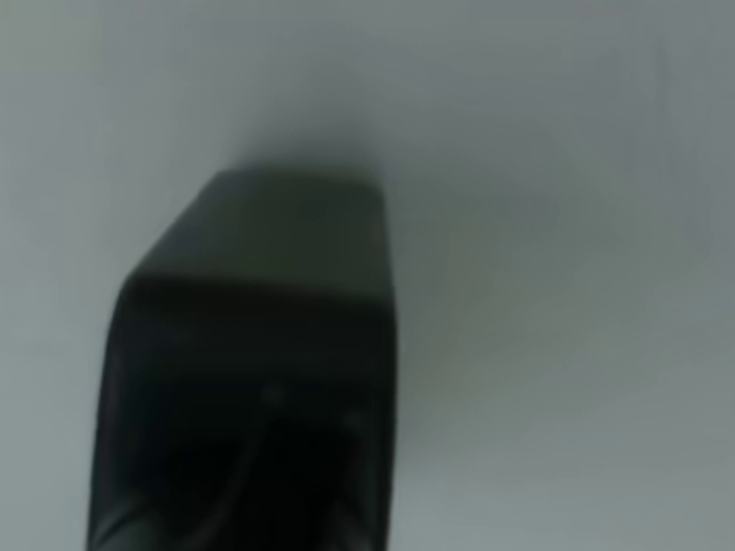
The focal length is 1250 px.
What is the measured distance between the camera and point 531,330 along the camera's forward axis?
0.262m

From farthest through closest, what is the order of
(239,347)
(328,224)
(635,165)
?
(635,165) → (328,224) → (239,347)

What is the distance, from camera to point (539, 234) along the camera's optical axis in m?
0.258

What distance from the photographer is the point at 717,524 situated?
27.3 centimetres

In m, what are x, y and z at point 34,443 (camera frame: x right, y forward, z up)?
(-0.070, 0.264, -0.035)

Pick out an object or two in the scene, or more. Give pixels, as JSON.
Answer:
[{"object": "bottle", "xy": [239, 483]}]

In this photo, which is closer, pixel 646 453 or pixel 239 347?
pixel 239 347

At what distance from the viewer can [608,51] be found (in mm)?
252

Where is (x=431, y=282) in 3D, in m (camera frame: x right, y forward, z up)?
(0.013, 0.260, -0.002)

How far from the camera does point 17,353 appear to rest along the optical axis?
260 millimetres

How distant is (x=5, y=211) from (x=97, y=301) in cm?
2.6

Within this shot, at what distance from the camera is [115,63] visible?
250 millimetres

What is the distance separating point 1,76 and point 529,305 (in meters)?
0.117

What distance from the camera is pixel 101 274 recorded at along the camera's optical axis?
0.843ft

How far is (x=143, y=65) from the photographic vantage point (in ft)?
0.822

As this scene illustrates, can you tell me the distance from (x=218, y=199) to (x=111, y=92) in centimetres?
4.7

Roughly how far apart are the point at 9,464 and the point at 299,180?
0.087 metres

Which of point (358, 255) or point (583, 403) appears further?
point (583, 403)
